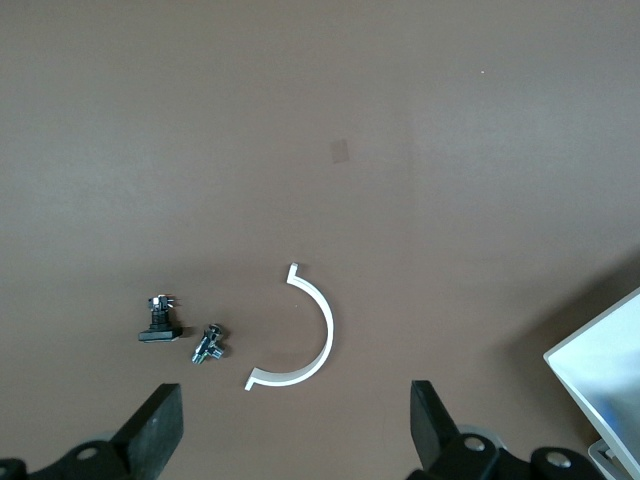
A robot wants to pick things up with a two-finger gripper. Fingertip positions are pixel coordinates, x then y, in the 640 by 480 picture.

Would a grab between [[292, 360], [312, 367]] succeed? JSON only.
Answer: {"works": false, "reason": "finger_hits_object"}

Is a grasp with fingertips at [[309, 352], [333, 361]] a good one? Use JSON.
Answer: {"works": true}

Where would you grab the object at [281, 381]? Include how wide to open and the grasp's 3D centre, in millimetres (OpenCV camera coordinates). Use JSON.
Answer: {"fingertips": [[316, 344], [336, 352]], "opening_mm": 30, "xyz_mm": [5, 151, 561]}

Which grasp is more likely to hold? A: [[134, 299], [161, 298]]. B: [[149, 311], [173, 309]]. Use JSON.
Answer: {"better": "B", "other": "finger_hits_object"}

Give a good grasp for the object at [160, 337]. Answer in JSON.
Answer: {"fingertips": [[155, 344], [164, 290]]}

